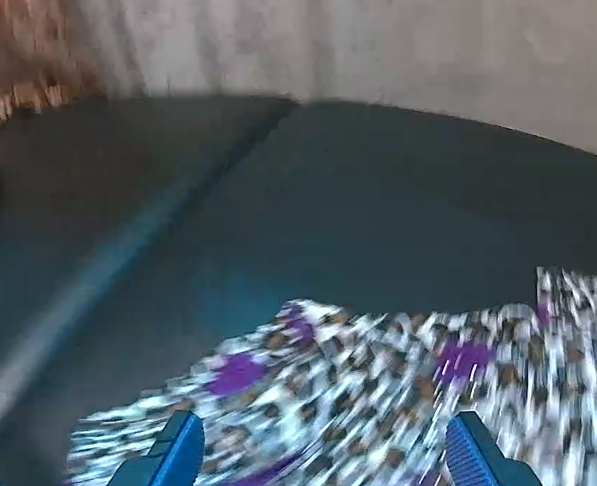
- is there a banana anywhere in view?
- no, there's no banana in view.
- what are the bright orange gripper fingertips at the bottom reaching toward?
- the gripper fingertips are actually blue and black, not orange, and they're over the patterned cloth.
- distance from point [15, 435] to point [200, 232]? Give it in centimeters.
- 22.9 centimeters.
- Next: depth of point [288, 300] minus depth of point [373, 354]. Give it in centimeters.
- 4.1 centimeters.
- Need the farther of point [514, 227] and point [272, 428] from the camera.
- Point [514, 227].
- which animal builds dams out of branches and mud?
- beavers build dams out of branches and mud.
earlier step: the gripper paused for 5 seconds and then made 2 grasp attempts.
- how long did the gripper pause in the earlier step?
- it paused for 5 seconds.
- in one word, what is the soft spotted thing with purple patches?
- fabric
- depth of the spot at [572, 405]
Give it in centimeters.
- 21.7 centimeters.
